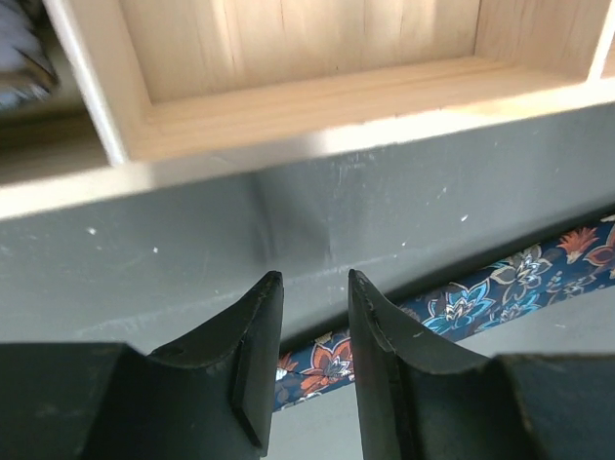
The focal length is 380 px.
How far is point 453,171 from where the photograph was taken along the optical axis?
15.5 cm

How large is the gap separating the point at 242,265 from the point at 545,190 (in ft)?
0.463

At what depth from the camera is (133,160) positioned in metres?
0.073

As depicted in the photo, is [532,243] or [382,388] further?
[532,243]

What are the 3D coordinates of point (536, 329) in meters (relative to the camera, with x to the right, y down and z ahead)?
(0.142, 0.062, 0.233)

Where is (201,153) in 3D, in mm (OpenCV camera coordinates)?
(-21, -15, 75)

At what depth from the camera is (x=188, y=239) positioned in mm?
140

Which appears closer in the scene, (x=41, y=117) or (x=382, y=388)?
(x=382, y=388)

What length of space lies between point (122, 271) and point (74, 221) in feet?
0.080

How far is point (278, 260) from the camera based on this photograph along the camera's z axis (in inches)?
6.10

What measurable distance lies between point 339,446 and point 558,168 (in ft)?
0.676

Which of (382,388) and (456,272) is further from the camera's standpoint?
(456,272)

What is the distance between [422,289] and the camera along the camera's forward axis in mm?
185

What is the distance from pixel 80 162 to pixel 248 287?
93 mm

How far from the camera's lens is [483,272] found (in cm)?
17.9

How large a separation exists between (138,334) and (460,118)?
0.467 feet

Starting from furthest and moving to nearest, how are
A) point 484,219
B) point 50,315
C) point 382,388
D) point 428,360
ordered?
1. point 484,219
2. point 50,315
3. point 382,388
4. point 428,360

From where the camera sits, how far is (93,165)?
0.073 metres

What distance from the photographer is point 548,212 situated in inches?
7.16

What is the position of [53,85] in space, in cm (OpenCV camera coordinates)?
(-4.9, -2.8, 7.3)

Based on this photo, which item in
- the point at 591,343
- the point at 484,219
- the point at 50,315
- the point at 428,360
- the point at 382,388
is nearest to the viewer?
the point at 428,360

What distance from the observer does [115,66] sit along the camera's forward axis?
7.8cm

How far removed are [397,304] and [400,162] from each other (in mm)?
71
